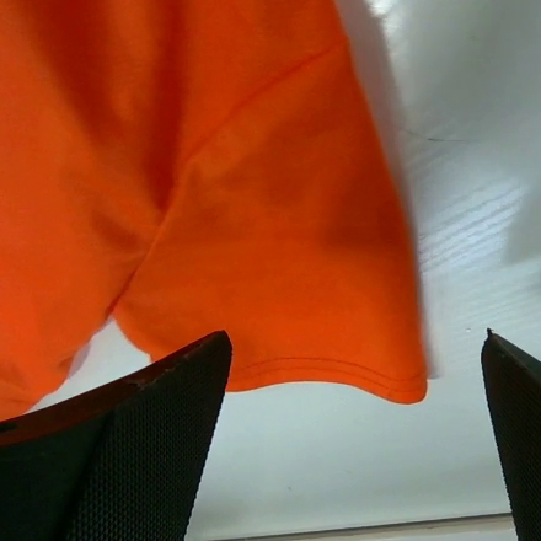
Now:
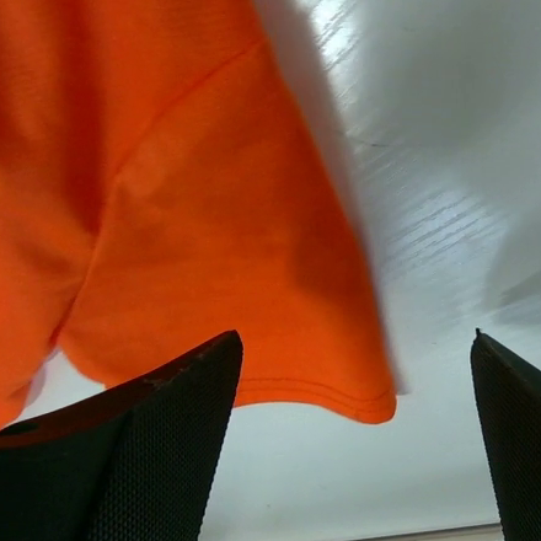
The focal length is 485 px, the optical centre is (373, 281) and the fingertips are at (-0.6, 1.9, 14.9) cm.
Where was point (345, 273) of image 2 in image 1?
[391, 257]
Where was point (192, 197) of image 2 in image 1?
[258, 180]
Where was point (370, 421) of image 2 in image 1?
[403, 401]
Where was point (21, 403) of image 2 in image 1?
[64, 374]
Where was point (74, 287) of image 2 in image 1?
[137, 260]
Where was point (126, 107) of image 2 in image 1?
[210, 95]
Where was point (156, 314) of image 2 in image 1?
[208, 290]
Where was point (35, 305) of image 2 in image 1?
[99, 276]
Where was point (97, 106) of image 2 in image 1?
[184, 93]
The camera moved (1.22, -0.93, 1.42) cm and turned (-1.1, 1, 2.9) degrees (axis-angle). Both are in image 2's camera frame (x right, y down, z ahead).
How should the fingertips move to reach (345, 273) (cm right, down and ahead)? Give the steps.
In image 1: (391, 257)
Lens distortion: small
With the camera's turn undone = (391, 257) rotated by (1.1, -1, -2.9) degrees = (381, 247)
Shift in x = 381 - 345 = 36 px
Pixels from centre = 381 - 373 = 8 px
Depth = (focal length * move right - pixels from centre * move ahead) / shift = (485 * 1.22 - 8 * 1.42) / 36 = (591.7 - 11.36) / 36 = 580.34 / 36 = 16.1 cm
Right of the camera = (x - centre x) * depth / focal length = (345 - 373) * 16.1 / 485 = -0.9 cm
Down from the camera = (y - centre y) * depth / focal length = (273 - 281) * 16.1 / 485 = -0.3 cm
Offset = (right, down, depth) - fingertips = (-0.9, -0.3, 16.1) - (-0.6, 1.9, 14.9) = (-0.3, -2.2, 1.2) cm
If I closed now, would that point be between the fingertips? no
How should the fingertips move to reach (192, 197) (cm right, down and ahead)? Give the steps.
In image 1: (258, 180)
Lens distortion: small
With the camera's turn undone = (258, 180) rotated by (1.1, -1, -2.9) degrees = (243, 176)
Shift in x = 243 - 192 = 51 px
Pixels from centre = 243 - 373 = -130 px
Depth = (focal length * move right - pixels from centre * move ahead) / shift = (485 * 1.22 - (-130) * 1.42) / 51 = (591.7 - (-184.6)) / 51 = 776.3 / 51 = 15.2 cm
Right of the camera = (x - centre x) * depth / focal length = (192 - 373) * 15.2 / 485 = -5.7 cm
Down from the camera = (y - centre y) * depth / focal length = (197 - 281) * 15.2 / 485 = -2.6 cm
Offset = (right, down, depth) - fingertips = (-5.7, -2.6, 15.2) - (-0.6, 1.9, 14.9) = (-5.1, -4.5, 0.3) cm
If I closed now, would that point be between the fingertips? no
